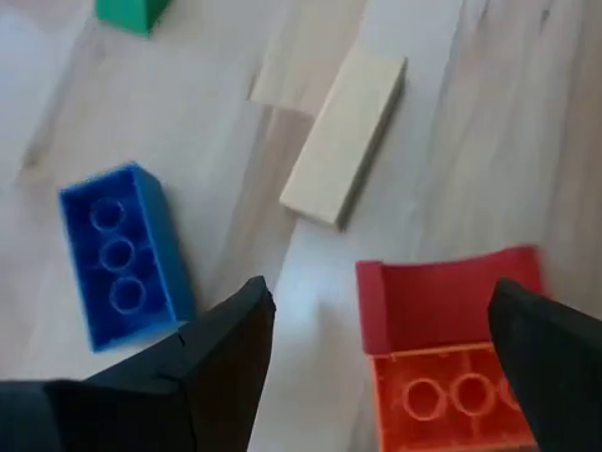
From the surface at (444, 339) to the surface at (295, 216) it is 7.6 cm.
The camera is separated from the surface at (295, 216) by 17.0 cm.
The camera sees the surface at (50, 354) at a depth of 17.4 cm.
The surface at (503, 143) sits 16.2 cm from the camera.
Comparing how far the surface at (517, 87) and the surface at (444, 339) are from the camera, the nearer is the surface at (444, 339).
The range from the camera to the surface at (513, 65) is 16.9 cm.
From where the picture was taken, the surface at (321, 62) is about 18.5 cm away.
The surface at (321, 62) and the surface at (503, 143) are 8.8 cm apart.
